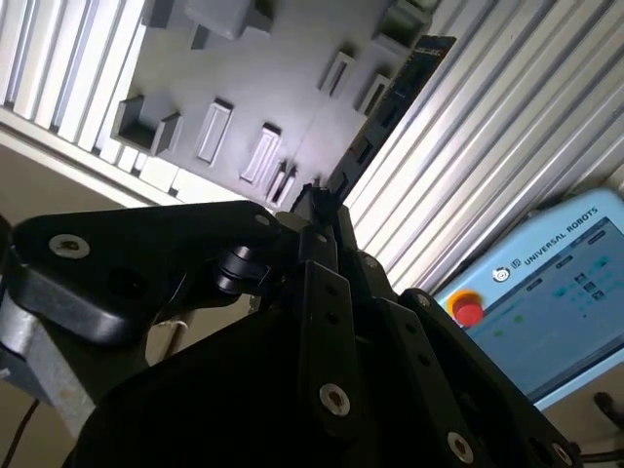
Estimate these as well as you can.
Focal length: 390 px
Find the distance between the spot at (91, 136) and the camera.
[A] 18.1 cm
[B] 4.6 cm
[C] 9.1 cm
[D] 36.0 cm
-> D
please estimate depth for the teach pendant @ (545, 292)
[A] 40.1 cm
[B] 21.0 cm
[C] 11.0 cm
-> A
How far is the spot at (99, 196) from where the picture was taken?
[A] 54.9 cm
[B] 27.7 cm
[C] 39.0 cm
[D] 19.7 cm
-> C
